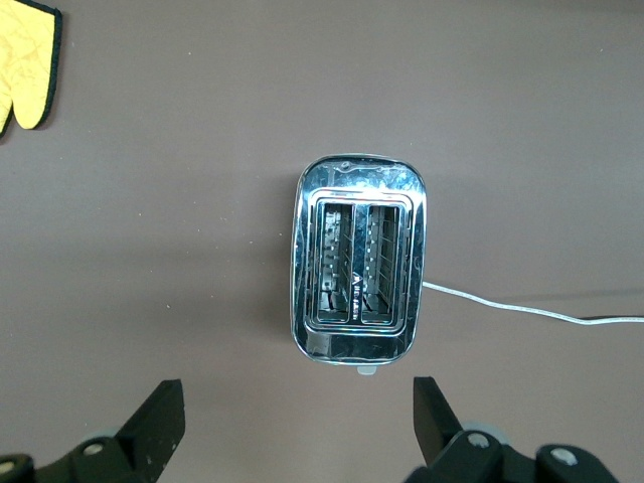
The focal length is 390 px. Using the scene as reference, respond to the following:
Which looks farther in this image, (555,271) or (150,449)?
(555,271)

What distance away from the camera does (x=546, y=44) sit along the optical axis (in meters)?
0.60

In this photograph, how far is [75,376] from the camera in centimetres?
64.3

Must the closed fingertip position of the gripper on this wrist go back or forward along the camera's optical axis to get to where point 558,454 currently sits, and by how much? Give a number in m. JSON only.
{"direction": "back", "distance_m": 0.067}

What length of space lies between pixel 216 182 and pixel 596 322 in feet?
2.17

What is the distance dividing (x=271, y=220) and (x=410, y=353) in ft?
1.04

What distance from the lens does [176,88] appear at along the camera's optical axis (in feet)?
1.96

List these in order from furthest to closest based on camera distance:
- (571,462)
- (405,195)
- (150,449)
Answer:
(405,195)
(150,449)
(571,462)

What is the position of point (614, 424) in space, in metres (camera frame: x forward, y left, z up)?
(0.666, -0.500, -0.312)

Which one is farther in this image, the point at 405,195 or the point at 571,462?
the point at 405,195

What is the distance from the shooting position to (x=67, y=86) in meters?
0.59

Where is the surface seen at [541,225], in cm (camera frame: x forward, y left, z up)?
(62.8, -35.3, 2.8)

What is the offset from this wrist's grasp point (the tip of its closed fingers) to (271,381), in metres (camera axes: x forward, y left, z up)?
(0.485, 0.078, -0.172)

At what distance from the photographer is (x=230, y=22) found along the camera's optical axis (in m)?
0.59

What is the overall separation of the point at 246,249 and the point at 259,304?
0.304 feet

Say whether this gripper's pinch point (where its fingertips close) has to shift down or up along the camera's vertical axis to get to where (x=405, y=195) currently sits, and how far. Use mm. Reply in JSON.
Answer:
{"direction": "up", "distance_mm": 114}

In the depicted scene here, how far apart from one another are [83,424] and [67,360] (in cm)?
11.3

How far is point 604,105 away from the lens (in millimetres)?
608

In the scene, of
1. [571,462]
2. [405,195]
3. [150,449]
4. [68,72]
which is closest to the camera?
[571,462]

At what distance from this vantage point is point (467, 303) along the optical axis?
640mm

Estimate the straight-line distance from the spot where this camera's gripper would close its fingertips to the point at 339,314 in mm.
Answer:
318

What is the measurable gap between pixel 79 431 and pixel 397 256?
61.6 centimetres

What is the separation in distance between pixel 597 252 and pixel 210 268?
0.63 m

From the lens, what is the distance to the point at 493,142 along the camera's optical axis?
613 mm

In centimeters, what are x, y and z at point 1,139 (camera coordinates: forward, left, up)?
(59.9, 50.2, 16.1)

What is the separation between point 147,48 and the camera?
0.59 m

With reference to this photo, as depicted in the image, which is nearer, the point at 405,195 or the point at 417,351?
the point at 405,195
